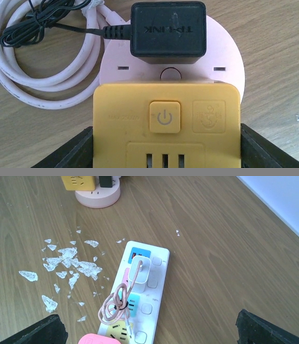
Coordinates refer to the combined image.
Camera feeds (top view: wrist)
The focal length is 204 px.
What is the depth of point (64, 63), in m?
0.175
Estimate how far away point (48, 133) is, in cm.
17.2
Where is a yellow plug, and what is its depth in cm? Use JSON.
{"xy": [165, 117], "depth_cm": 7.8}
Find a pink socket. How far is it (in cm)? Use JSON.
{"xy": [225, 60], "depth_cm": 13.7}
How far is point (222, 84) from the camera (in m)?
0.079
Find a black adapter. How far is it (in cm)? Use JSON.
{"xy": [168, 32], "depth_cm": 9.2}
